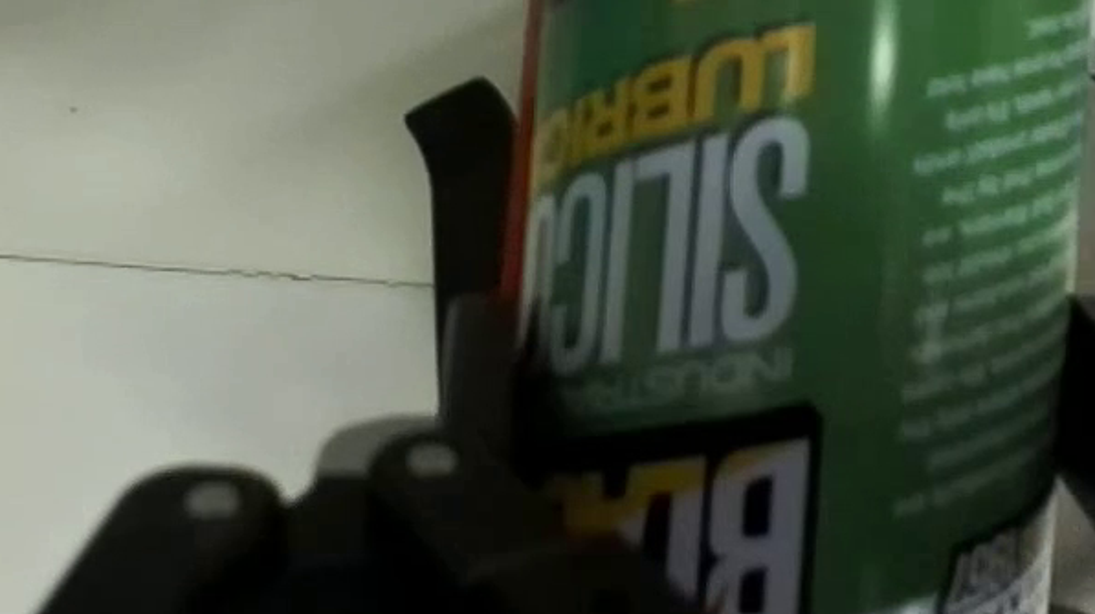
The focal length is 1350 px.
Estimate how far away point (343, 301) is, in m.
0.460
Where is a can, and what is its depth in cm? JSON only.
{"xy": [817, 162], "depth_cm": 12.8}
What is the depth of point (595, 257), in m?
0.136
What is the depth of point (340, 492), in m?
0.124
